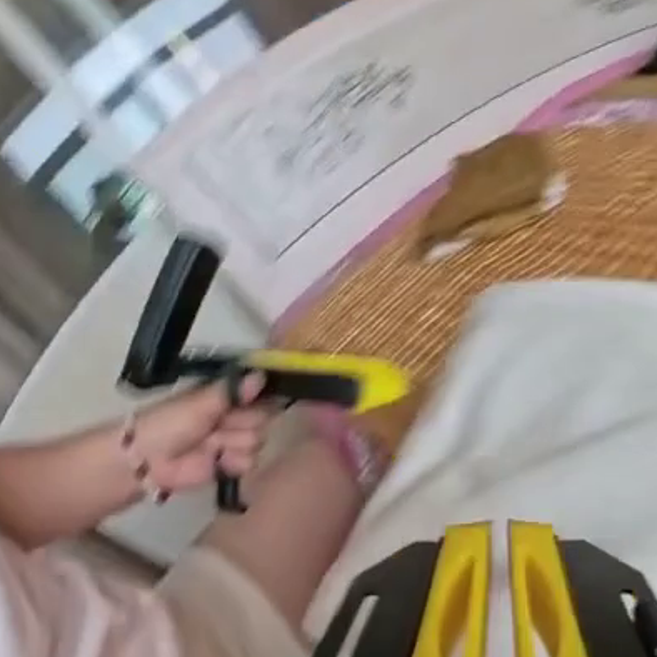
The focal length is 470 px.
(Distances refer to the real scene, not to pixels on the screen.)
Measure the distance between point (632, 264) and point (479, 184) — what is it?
0.480 metres

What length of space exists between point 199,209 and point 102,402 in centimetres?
68.1

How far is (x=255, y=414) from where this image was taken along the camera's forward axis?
1.107ft

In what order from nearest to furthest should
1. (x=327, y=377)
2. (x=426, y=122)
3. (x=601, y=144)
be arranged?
(x=327, y=377), (x=601, y=144), (x=426, y=122)

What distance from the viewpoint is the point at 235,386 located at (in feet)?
1.079

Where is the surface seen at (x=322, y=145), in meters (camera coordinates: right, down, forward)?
(-0.041, -0.504, 1.339)

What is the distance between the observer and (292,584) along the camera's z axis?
41.8 cm

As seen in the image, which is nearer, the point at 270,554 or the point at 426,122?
the point at 270,554

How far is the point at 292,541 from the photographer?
0.458 meters

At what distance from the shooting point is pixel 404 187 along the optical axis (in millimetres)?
1376

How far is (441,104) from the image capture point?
1351 mm

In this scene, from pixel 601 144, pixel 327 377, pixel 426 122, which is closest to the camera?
pixel 327 377

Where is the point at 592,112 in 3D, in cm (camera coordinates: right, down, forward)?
(63.3, -65.0, 114.8)

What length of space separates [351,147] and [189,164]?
0.428 metres

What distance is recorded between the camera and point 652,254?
1.595 ft

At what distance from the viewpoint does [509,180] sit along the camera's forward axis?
87.0 cm

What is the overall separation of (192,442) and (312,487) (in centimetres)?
22.8

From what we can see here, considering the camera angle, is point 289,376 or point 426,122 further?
point 426,122

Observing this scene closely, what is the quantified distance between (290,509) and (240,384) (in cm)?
22.4

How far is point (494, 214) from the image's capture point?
2.592ft

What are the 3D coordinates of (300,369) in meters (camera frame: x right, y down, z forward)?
(-0.018, 0.027, 0.328)

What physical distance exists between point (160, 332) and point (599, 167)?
80.6cm
